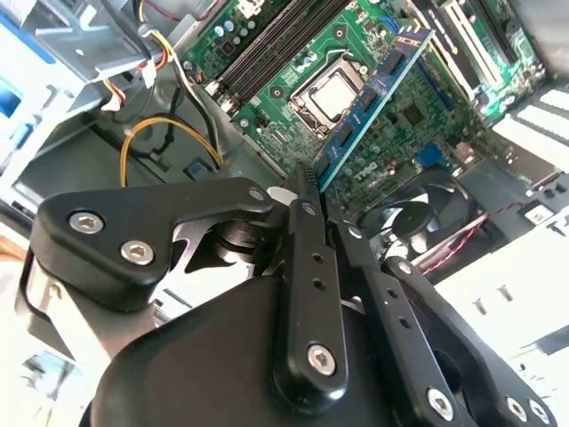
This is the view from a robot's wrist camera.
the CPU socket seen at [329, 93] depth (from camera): 33 centimeters
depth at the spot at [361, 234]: 13 centimeters
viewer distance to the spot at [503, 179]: 28 centimeters
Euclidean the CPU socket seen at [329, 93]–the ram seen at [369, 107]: 19 centimeters
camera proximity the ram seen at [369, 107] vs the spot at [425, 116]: The ram seen at [369, 107]
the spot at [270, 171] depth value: 37 centimeters
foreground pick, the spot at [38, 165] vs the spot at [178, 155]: The spot at [38, 165]
